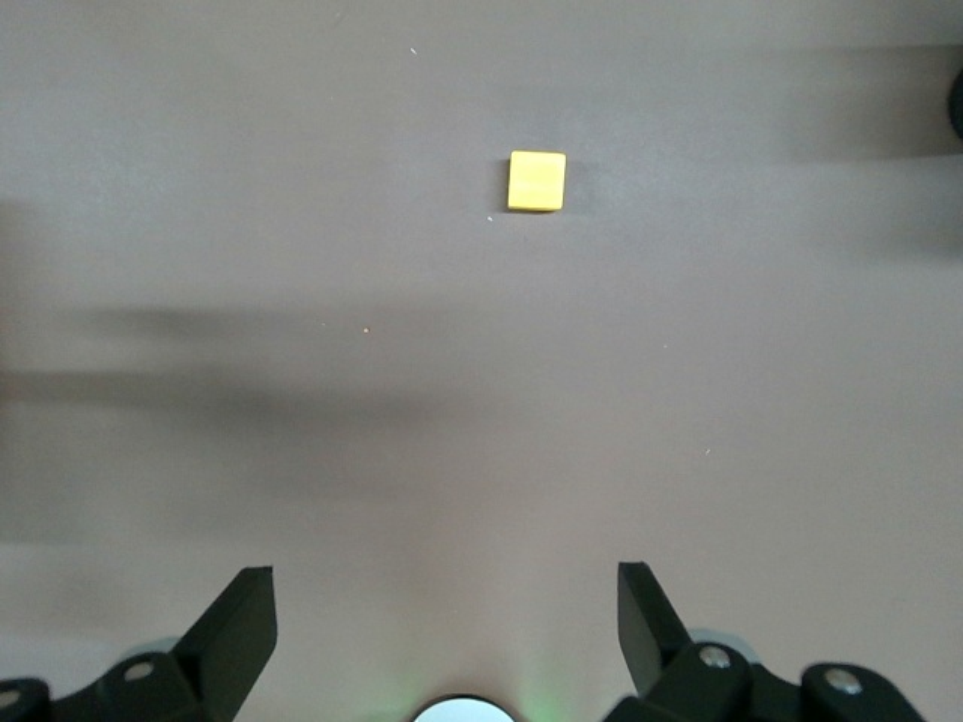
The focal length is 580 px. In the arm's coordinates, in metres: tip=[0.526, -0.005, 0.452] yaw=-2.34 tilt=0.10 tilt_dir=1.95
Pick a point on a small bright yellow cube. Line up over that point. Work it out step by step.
Small bright yellow cube: at (536, 173)
Spot straight below the gripper: (488, 329)
Error right in the image ≈ 0.046 m
Error up in the image ≈ 0.150 m
Image right, in the arm's axes = (cos(yaw), sin(yaw)) = (cos(-2.34), sin(-2.34)) = (-0.696, -0.718)
Image up, in the arm's axes = (-sin(yaw), cos(yaw)) = (0.718, -0.696)
Move = error right × image right + error up × image up = 0.046 × (-0.696, -0.718) + 0.150 × (0.718, -0.696) = (0.076, -0.137) m
Goal = tip + move = (0.526, -0.005) + (0.076, -0.137) = (0.602, -0.142) m
Distance to move = √(0.076² + (-0.137)²) = 0.157 m
Lined up already (within 0.02 m)? 0.157 ≥ 0.02, so no
